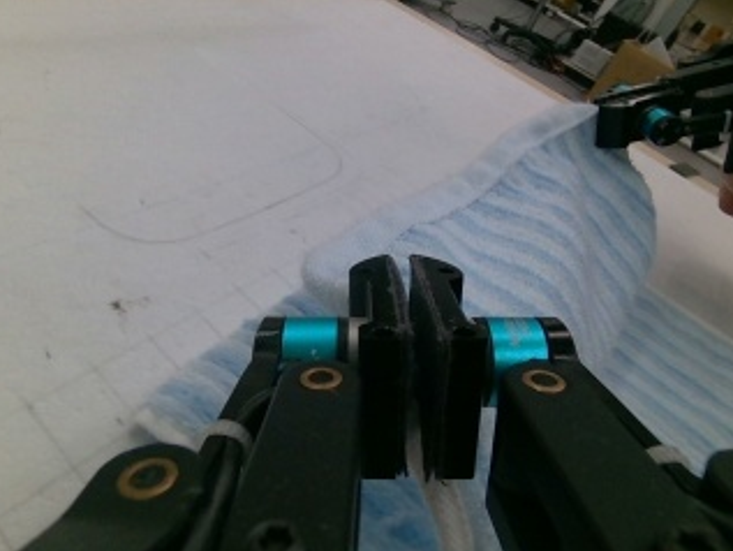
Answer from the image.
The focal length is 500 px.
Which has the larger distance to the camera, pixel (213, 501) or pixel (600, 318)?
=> Pixel (600, 318)
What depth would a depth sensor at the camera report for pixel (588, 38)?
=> About 323 cm
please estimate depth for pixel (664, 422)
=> About 23 cm
